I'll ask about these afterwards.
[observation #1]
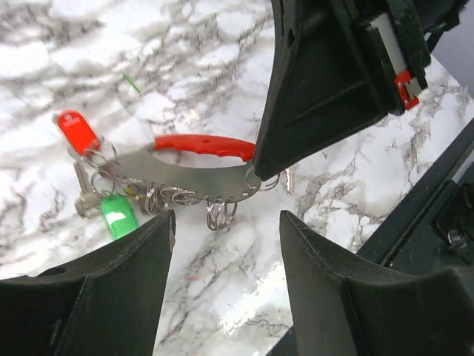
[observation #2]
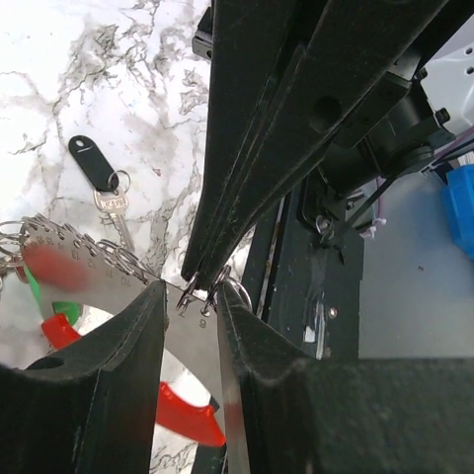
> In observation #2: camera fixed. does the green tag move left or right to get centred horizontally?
right
